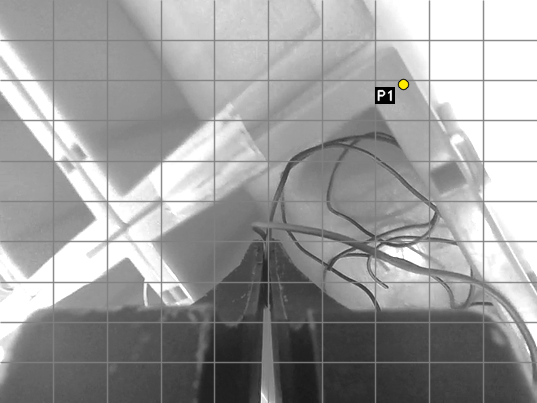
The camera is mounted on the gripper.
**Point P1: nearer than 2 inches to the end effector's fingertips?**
No.

